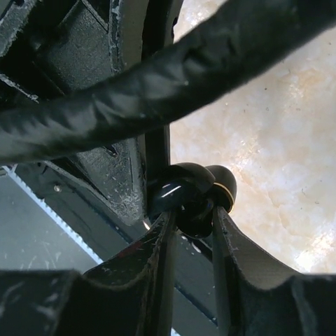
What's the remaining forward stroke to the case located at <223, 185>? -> 1.0 cm forward.
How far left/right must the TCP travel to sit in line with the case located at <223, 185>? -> From here, 1.4 cm right.
